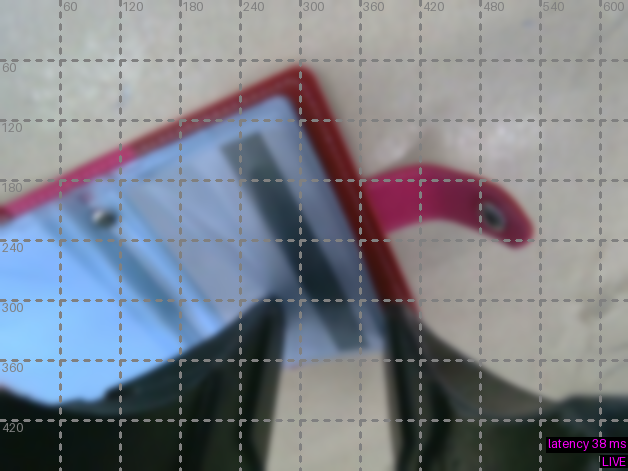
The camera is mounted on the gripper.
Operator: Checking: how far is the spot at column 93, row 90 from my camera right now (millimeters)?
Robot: 124 mm
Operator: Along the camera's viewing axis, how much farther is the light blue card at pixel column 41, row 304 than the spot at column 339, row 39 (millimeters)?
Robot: 36 mm
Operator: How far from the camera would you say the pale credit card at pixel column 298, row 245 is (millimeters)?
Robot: 143 mm
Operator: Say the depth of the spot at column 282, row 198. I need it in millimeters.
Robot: 135 mm
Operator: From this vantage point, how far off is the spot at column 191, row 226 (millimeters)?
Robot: 141 mm
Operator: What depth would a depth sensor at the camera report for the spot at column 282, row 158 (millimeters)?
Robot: 129 mm
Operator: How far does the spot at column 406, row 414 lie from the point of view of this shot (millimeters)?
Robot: 83 mm
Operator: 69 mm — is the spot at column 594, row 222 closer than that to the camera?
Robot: no
